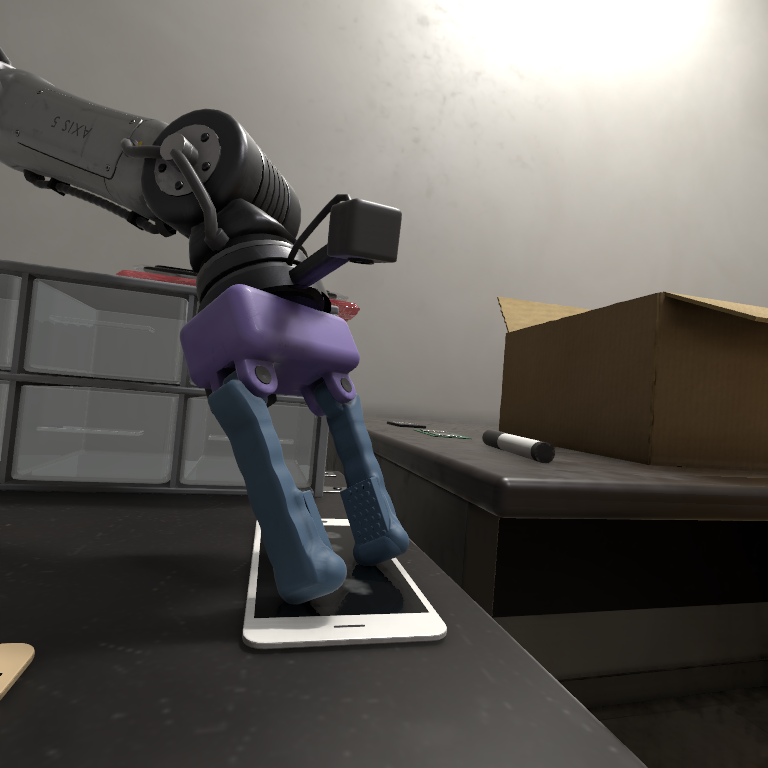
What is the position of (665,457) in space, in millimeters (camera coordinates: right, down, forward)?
(267, 70, 426)

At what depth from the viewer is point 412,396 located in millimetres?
1113

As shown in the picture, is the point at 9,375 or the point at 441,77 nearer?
the point at 9,375

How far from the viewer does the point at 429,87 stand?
3.732 ft

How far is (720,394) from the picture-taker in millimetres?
441

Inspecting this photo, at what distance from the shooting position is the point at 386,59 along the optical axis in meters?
1.107

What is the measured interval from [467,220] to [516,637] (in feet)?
3.602

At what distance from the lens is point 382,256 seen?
7.28 inches

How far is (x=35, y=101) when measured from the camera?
30.2cm

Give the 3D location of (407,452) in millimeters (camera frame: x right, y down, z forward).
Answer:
(22, 64, 423)

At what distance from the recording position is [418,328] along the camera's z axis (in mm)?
1120

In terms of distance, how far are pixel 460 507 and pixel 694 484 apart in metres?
0.162

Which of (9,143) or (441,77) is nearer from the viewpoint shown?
(9,143)

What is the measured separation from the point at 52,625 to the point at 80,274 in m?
0.276

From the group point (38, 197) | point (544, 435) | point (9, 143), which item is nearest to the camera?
point (9, 143)

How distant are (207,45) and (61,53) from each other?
28.8cm

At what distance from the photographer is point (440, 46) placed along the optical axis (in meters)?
1.148

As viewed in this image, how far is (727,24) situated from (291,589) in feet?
6.796

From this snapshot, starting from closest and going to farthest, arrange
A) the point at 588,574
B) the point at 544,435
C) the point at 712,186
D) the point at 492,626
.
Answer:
1. the point at 492,626
2. the point at 544,435
3. the point at 588,574
4. the point at 712,186

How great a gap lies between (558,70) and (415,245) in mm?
673

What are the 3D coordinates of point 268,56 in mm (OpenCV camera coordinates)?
(-265, -750, 1029)

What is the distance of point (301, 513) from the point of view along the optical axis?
182mm

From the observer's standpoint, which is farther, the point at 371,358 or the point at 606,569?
the point at 606,569
